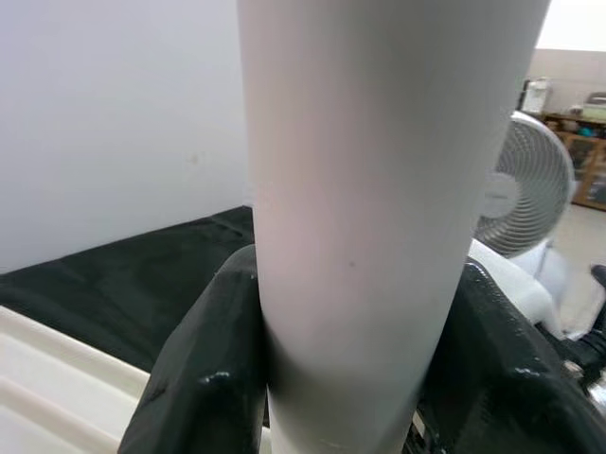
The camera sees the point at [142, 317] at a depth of 41.8cm.
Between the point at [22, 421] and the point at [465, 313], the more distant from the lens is the point at [22, 421].
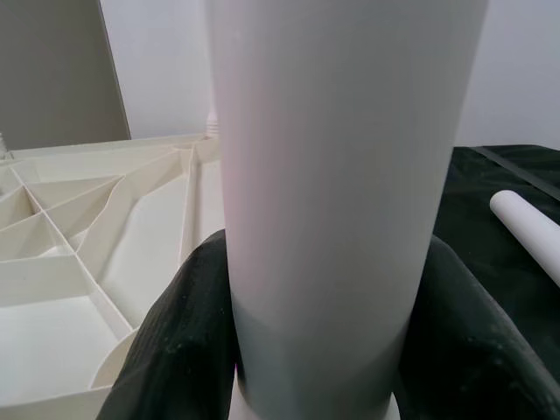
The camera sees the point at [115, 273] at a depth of 22.7cm.
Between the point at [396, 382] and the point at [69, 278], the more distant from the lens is the point at [69, 278].
